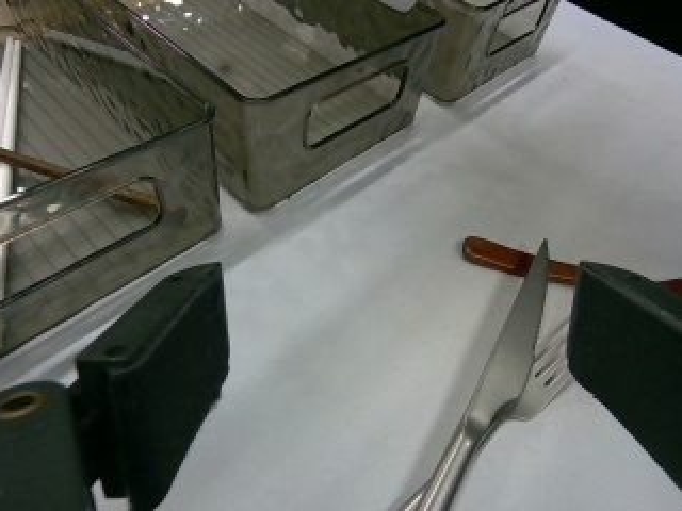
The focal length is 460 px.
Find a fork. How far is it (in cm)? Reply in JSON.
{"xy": [548, 373], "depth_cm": 23.3}
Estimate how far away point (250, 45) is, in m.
0.368
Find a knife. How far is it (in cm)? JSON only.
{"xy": [504, 375], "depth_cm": 21.5}
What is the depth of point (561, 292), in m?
0.266
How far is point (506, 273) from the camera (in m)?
0.269
